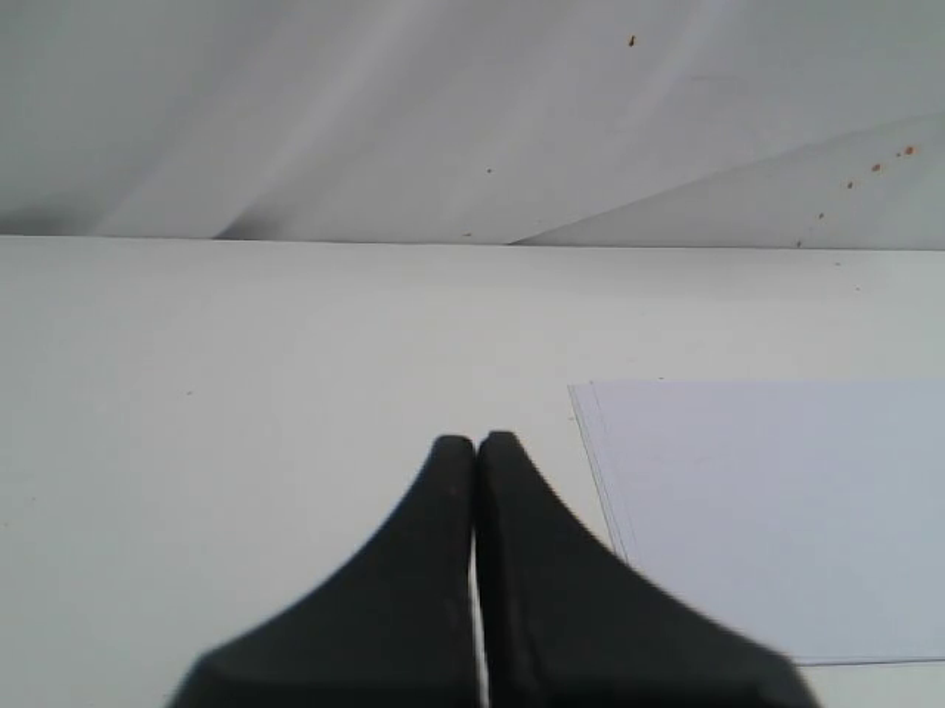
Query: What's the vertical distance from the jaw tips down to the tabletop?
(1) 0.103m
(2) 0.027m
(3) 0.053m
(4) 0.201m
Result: 4
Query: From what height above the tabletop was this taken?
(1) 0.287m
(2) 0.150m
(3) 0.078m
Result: 1
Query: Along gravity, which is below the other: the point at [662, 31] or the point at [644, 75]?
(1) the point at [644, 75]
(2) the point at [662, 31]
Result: 1
